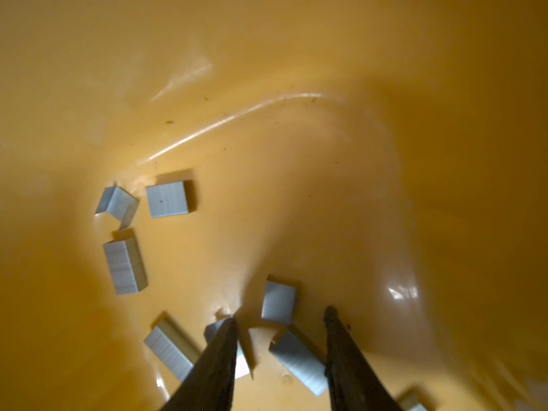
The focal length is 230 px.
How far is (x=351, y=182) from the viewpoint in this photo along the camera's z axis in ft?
0.292

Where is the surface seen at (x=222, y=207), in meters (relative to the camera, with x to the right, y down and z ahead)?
(-0.022, 0.001, 0.102)

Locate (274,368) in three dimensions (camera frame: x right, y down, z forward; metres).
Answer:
(0.000, 0.072, 0.110)

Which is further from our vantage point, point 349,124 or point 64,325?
point 64,325

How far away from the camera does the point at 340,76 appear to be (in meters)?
0.082

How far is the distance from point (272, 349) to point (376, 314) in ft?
0.159

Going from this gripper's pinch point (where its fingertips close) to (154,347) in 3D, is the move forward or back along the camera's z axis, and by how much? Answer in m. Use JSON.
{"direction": "forward", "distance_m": 0.024}

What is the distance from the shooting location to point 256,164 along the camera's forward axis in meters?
0.095

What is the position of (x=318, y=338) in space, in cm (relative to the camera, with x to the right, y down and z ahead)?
(2.0, 5.5, 10.3)

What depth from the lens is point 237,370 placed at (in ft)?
0.373

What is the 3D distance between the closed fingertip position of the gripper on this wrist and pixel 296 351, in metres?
0.016

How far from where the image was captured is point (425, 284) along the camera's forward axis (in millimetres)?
89

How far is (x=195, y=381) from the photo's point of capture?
6.5 centimetres

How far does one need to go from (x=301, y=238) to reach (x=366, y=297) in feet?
0.117

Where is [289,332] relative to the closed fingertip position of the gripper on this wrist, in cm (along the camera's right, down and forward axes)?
(0.5, 0.4, 0.7)

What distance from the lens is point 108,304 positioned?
0.392ft

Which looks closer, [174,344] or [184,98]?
[184,98]

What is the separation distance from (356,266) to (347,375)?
0.125 ft

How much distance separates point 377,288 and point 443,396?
0.051 meters

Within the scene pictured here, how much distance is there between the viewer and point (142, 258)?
115 millimetres

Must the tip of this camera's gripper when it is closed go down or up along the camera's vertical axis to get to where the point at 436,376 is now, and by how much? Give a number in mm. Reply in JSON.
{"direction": "down", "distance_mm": 18}

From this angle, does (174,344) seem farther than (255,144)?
Yes

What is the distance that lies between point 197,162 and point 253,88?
0.123 ft

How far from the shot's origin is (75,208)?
0.110 meters

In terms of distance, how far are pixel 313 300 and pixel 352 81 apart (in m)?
0.083
